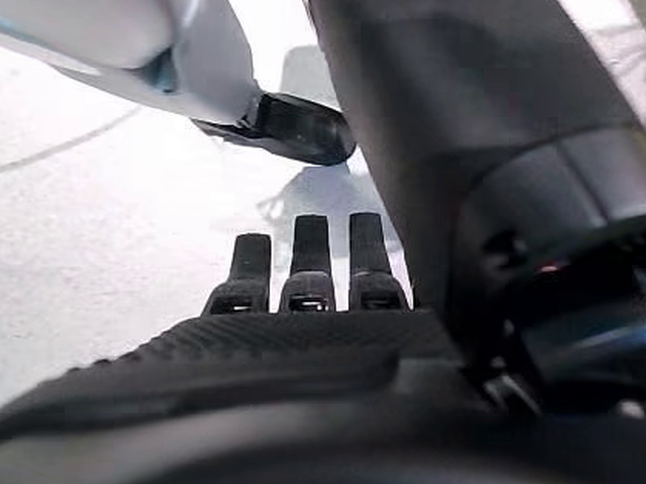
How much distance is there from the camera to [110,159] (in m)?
0.525

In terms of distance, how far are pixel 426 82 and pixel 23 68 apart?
1.914 feet

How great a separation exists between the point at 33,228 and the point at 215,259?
0.198 metres

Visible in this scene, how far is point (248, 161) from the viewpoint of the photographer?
0.527m

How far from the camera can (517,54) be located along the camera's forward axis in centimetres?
5.9

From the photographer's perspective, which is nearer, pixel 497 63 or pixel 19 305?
pixel 497 63

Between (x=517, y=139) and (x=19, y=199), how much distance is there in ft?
1.947

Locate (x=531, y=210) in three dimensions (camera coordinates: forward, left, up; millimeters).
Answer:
(53, -24, 4)

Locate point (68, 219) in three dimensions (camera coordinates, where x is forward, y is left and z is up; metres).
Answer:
(0.535, 0.277, 0.027)

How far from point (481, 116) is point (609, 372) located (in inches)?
1.33

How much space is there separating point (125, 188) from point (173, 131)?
8.2 centimetres

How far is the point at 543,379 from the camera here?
0.056 m

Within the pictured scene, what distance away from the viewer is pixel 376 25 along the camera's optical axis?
2.63 inches

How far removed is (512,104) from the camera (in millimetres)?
56

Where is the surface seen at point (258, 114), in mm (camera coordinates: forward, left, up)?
(461, 64, 128)

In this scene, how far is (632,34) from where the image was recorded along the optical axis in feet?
1.648

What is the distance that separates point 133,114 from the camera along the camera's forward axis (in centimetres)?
51.7

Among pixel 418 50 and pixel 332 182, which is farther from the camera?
pixel 332 182

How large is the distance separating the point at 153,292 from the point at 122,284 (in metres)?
0.034

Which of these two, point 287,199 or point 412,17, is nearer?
point 412,17

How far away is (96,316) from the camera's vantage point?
0.553m
